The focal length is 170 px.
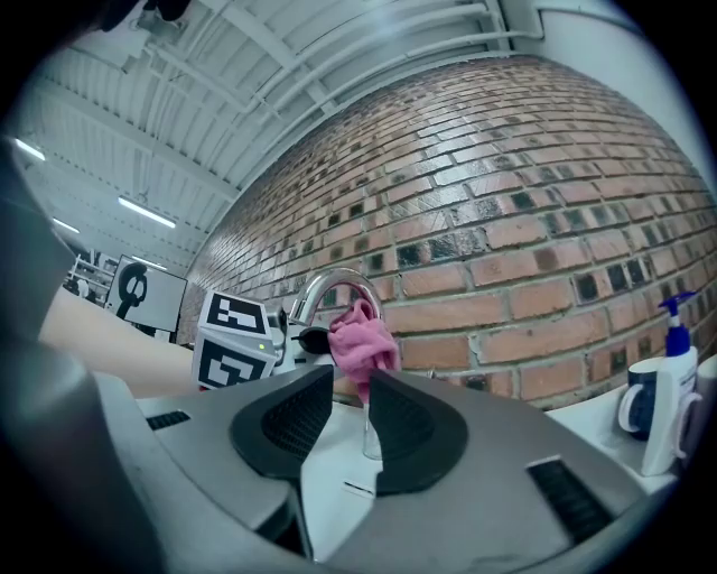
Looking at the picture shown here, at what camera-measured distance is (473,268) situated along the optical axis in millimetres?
256

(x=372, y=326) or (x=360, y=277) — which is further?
(x=360, y=277)

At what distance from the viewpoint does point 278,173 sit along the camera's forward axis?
1021 mm

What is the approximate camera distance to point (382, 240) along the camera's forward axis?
1.226 feet

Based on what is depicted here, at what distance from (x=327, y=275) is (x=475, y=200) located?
13.24 inches

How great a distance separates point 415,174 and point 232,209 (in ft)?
6.831

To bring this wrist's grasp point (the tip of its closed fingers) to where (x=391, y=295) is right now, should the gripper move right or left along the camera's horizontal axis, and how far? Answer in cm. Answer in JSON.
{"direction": "right", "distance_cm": 7.9}

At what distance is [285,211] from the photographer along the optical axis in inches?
27.75

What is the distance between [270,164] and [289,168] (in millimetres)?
682

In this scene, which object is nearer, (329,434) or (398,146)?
(329,434)

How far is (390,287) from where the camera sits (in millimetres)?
331

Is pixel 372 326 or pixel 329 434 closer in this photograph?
pixel 372 326

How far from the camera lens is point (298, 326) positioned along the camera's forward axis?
8.21 inches

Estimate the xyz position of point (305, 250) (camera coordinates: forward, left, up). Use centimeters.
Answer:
(51.8, 15.6, 10.6)

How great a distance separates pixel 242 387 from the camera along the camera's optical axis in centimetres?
6.7

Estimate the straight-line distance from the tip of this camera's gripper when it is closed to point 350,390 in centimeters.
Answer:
25.7

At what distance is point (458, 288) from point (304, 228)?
0.511 metres

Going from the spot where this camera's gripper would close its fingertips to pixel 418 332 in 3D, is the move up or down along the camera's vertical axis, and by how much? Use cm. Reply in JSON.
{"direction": "down", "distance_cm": 3.1}

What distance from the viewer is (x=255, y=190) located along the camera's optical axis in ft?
4.025

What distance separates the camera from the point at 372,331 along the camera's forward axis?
0.176 metres

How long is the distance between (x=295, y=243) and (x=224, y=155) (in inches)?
84.96

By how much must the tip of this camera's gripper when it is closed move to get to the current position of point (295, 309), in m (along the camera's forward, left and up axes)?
(0.048, 0.050, 0.028)

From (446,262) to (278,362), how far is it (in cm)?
30.2

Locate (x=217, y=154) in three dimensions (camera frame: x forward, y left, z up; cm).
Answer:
(139.3, 165.7, 157.8)

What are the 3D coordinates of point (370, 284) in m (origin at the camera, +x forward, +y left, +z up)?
(0.235, -0.022, 0.000)

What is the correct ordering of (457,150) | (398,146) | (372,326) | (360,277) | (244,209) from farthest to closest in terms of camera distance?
(244,209)
(398,146)
(457,150)
(360,277)
(372,326)

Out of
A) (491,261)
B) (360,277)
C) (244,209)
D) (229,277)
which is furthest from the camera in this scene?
(244,209)
